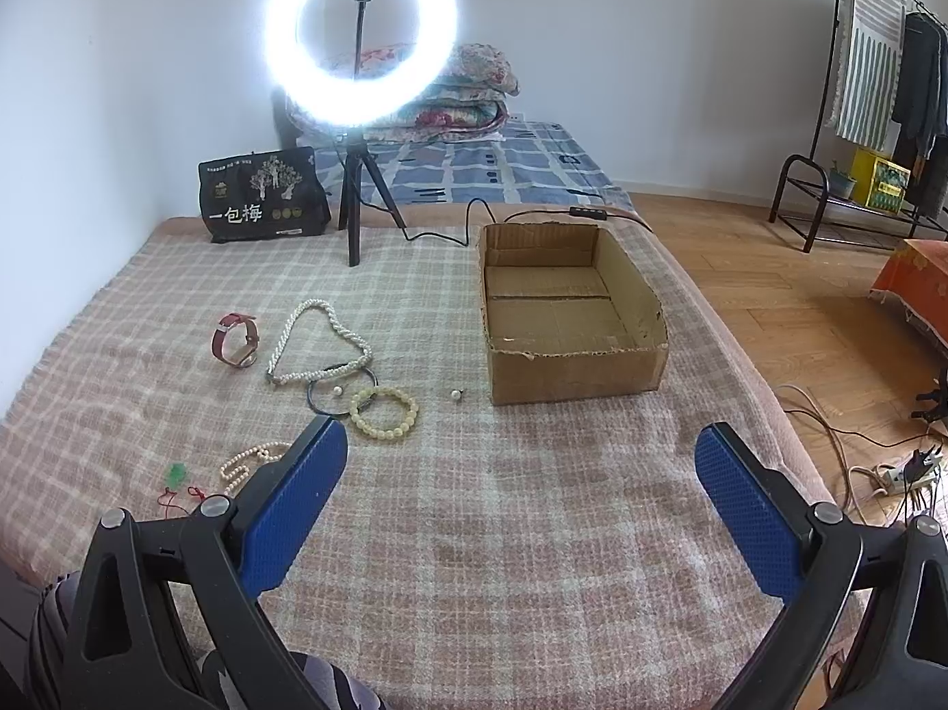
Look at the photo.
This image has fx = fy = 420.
Question: Would you mind estimating how wide the matt corrugated cardboard box near 569,369 is (meters)?
Answer: 0.197 m

Question: Say the depth of the coarse woven plaid blanket near 515,505. I need it in meters.
Answer: 0.291 m

